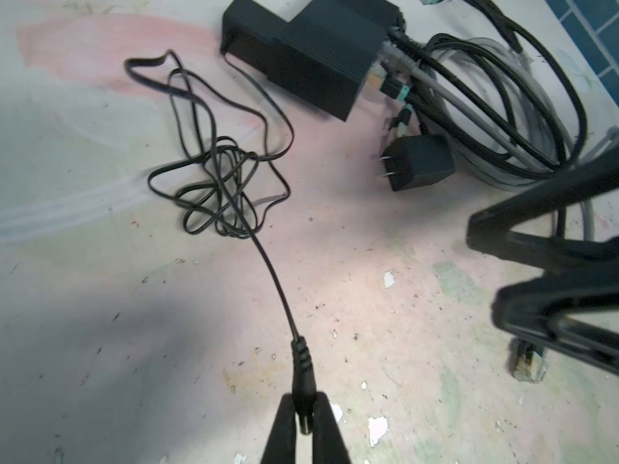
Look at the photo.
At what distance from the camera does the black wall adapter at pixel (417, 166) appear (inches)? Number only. 8.4
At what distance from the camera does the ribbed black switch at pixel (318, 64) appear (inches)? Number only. 7.3
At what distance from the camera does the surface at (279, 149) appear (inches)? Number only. 8.3
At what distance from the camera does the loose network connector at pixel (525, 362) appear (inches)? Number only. 8.0
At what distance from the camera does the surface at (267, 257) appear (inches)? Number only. 6.9
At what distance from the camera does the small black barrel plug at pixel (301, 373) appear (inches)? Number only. 3.3
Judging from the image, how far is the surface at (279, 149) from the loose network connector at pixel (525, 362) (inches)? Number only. 9.9
